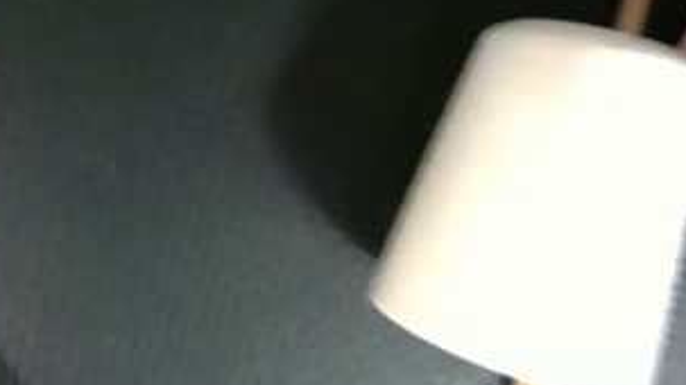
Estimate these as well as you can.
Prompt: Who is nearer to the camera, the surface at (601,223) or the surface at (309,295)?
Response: surface at (601,223)

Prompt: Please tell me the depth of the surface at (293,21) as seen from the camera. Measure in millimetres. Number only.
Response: 211

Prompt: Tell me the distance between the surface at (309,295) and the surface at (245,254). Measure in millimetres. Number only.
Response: 26

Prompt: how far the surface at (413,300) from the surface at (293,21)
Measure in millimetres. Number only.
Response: 86

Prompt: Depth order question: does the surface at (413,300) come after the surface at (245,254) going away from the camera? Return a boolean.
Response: False

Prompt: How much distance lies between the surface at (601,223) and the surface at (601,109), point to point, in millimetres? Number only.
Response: 27

